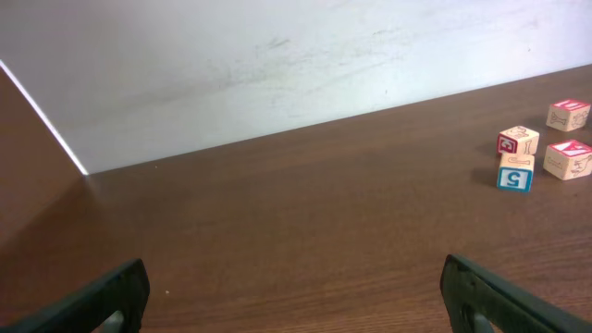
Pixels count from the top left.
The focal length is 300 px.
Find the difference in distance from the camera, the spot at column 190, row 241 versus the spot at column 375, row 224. Just about 0.054 m.
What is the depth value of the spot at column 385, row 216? Looks like 0.350 m.
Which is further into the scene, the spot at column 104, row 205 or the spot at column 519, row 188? The spot at column 104, row 205 is the farther one.
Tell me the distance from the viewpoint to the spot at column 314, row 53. Roughly 0.557 m from the viewpoint.
